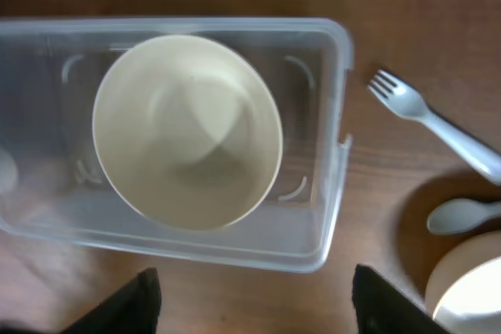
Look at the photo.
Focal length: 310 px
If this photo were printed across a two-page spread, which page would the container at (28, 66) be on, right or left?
left
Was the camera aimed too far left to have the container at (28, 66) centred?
no
